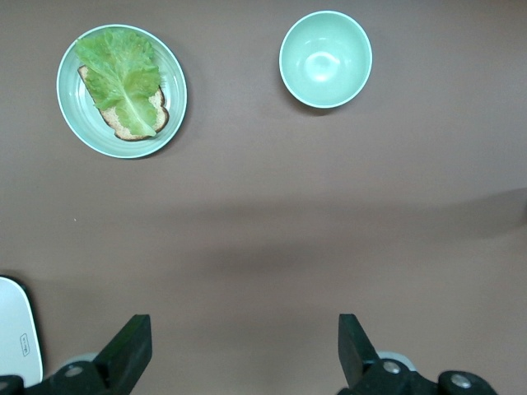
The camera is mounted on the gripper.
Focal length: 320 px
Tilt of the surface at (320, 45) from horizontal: 26 degrees
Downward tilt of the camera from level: 81 degrees
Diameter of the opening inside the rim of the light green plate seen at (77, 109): 19.0 cm
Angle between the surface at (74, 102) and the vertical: 65 degrees
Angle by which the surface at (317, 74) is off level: 1 degree
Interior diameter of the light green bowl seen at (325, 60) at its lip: 12.5 cm
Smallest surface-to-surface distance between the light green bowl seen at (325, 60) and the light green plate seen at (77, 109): 14.7 cm
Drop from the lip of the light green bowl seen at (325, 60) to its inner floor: 4.4 cm
